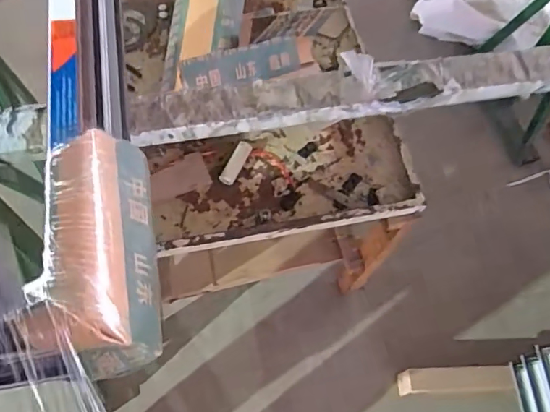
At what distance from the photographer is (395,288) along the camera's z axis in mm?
1395

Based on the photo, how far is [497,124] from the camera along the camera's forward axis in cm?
162.8

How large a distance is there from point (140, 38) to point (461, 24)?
1.173 m

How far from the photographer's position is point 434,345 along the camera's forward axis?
53.39 inches

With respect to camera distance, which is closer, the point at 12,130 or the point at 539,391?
the point at 12,130

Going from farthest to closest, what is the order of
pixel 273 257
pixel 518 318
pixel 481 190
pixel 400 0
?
pixel 400 0 → pixel 481 190 → pixel 518 318 → pixel 273 257

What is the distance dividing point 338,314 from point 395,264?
23.3cm

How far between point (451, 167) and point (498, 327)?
51.5 centimetres

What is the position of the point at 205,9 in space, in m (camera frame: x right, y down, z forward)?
(-0.130, -0.369, 0.930)

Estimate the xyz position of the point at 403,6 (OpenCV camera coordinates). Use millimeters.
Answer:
(501, -777, 1931)

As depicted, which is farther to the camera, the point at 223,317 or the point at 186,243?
the point at 223,317

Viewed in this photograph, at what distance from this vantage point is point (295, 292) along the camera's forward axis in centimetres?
134.6

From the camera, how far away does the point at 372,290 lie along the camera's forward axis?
4.519 ft

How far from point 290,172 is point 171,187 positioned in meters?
0.208

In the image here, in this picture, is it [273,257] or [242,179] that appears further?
[273,257]

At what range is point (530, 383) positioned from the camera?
3.911 ft

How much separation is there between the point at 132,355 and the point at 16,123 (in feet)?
1.171

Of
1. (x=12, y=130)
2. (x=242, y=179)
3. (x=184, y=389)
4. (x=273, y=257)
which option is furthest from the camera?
(x=184, y=389)

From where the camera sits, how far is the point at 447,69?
0.711 meters

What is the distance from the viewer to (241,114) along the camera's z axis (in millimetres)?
647

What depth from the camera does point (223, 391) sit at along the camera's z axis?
1268 mm

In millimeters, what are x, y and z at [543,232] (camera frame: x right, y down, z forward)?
(845, 83, 1562)

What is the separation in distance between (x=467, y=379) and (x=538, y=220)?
61.9 centimetres
